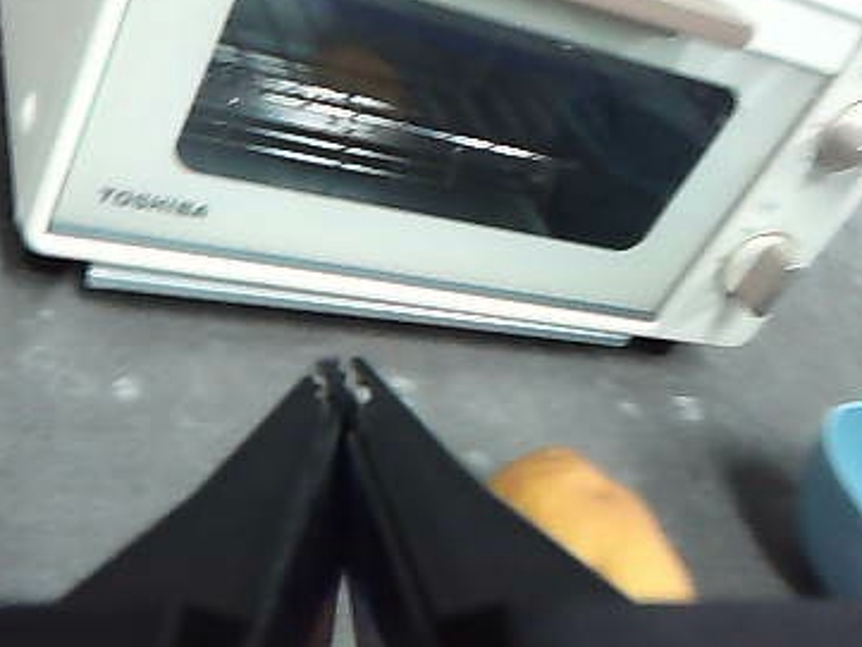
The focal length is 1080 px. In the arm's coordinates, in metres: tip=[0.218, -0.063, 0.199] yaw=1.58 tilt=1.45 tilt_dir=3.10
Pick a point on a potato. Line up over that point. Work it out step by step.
Potato: at (590, 521)
Going straight down, the gripper lands: below the image
Error right in the image ≈ 0.142 m
Error up in the image ≈ 0.165 m
Image right, in the arm's axes = (cos(yaw), sin(yaw)) = (cos(1.58), sin(1.58)) = (-0.009, 1.000)
Image up, in the arm's axes = (-sin(yaw), cos(yaw)) = (-1.000, -0.009)
Move = error right · image right + error up · image up = 0.142 · (-0.009, 1.000) + 0.165 · (-1.000, -0.009) = (-0.166, 0.141) m
Goal = tip + move = (0.218, -0.063) + (-0.166, 0.141) = (0.052, 0.078) m
Distance to move = √((-0.166)² + 0.141²) = 0.218 m
Lined up before moving (within 0.02 m)? 0.218 ≥ 0.02, so no
